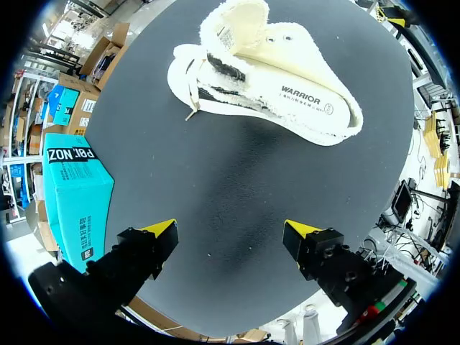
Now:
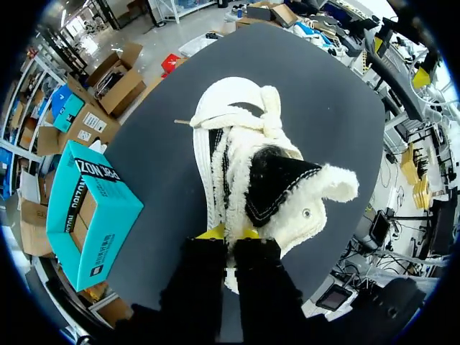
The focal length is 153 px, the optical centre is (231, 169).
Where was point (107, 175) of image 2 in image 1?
[78, 156]
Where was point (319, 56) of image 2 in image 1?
out of view
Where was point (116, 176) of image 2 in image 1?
[90, 155]
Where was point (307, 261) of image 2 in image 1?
hidden
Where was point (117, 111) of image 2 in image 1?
hidden
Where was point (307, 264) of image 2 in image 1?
hidden
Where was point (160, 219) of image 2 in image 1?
[129, 194]
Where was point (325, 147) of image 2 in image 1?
hidden
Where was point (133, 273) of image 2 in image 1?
hidden
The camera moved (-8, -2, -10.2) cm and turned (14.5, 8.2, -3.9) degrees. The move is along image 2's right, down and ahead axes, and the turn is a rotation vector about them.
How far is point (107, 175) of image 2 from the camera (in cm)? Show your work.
In image 1: (78, 156)
Lens distortion: too large to triangulate
Depth ≈ 26.0 cm
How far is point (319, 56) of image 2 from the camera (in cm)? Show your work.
In image 1: out of view, so can't triangulate
Depth ≈ 38.9 cm
